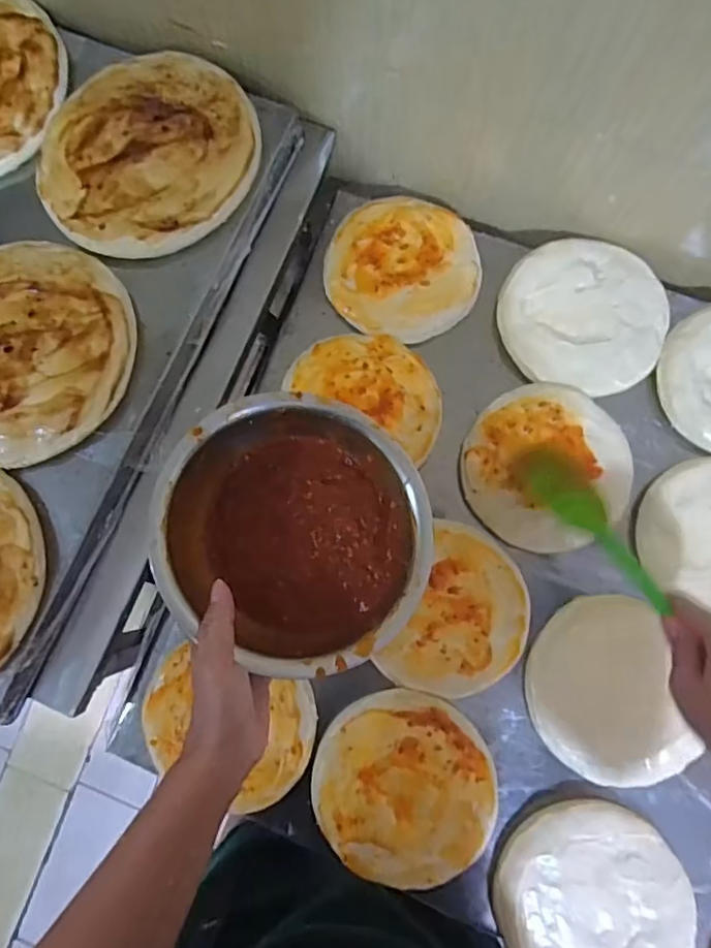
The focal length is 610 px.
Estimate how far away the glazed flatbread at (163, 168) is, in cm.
55.2
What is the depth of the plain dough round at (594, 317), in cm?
58.0
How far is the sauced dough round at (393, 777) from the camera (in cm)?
51.3
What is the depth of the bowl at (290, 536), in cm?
44.2
